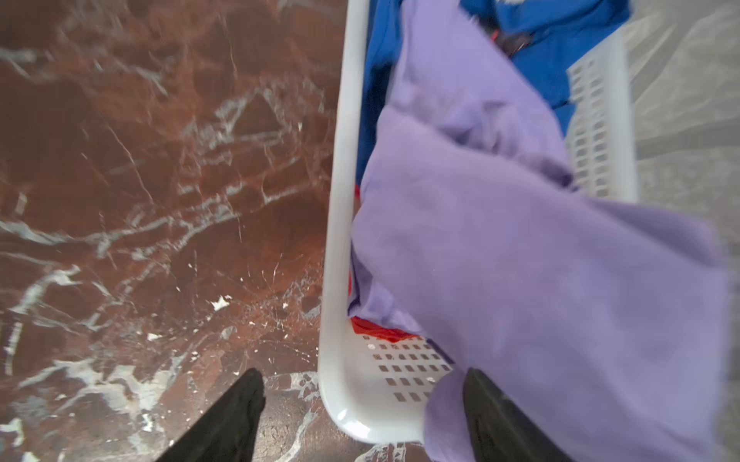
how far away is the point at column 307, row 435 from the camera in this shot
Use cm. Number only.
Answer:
22.5
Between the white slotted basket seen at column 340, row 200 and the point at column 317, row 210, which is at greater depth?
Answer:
point at column 317, row 210
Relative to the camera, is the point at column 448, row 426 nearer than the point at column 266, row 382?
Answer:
yes
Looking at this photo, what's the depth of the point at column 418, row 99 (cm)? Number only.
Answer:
17.2
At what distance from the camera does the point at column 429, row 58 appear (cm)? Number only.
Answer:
19.6
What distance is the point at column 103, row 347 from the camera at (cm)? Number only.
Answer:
19.0
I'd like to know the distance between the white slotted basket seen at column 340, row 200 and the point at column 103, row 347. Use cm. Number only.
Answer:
20.5
